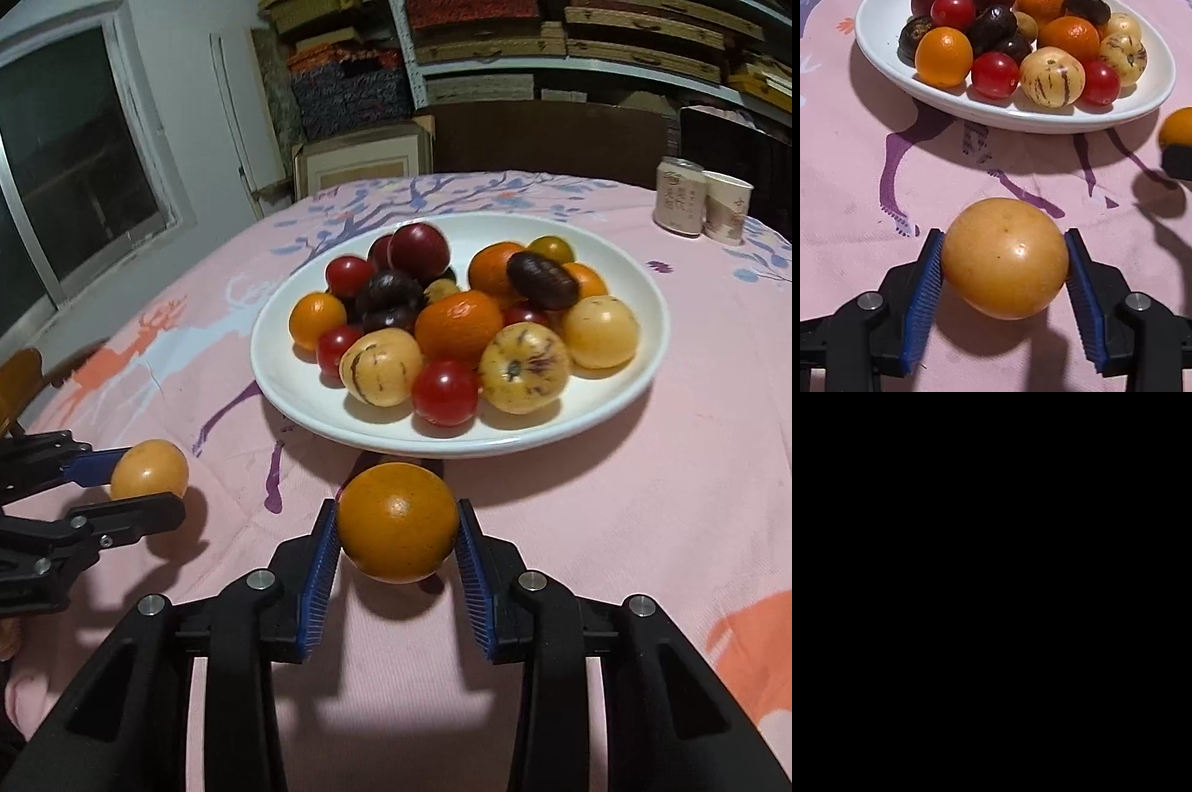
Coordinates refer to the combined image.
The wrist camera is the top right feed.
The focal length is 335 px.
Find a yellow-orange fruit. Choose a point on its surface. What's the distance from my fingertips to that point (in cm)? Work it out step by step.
Where the fingertips would meet: at (1002, 243), depth: about 13.1 cm
Yellow-orange fruit: at (1005, 257), depth: about 10.0 cm
Ahead = object depth - fingertip depth = 10.0 - 13.1 = -3.1 cm
Right of the fingertips: about 0.1 cm
Down from the fingertips: about -0.3 cm
Straight-line distance = sqrt(ahead^2 + right^2 + down^2) = sqrt((-3.1)^2 + 0.1^2 + (-0.3)^2) = 3.1 cm
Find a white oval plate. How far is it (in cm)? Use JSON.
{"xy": [878, 27], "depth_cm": 22.8}
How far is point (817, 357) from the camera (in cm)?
6.0
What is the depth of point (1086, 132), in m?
0.21
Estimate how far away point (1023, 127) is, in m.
0.18
